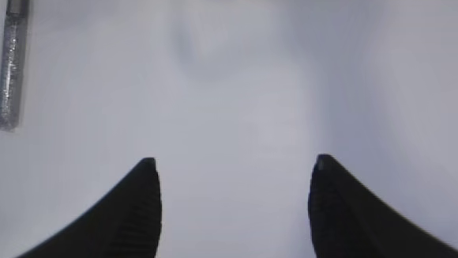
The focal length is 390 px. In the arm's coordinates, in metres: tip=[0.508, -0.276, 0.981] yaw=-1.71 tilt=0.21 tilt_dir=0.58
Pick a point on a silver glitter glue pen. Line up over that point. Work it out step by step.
Silver glitter glue pen: at (16, 15)
Going straight down, the gripper lands at: (262, 55)
Offset right in the picture: about -0.193 m
Offset up in the picture: about 0.028 m
Picture right, in the arm's axes = (cos(yaw), sin(yaw)) = (cos(-1.71), sin(-1.71)) = (-0.139, -0.990)
Picture up, in the arm's axes = (-sin(yaw), cos(yaw)) = (0.990, -0.139)
Move = offset right * picture right + offset up * picture up = -0.193 * (-0.139, -0.990) + 0.028 * (0.990, -0.139) = (0.055, 0.187) m
New position = tip + move = (0.508, -0.276) + (0.055, 0.187) = (0.563, -0.089) m
Length of the move = sqrt(0.055^2 + 0.187^2) = 0.195 m
Lined up before the move (within 0.02 m)? 0.195 >= 0.02, so no
